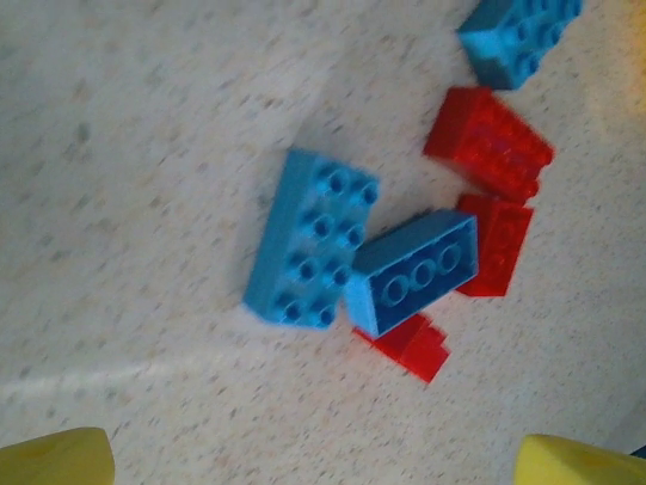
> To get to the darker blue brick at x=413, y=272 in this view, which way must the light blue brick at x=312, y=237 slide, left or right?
right
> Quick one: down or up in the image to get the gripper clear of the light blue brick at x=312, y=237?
down
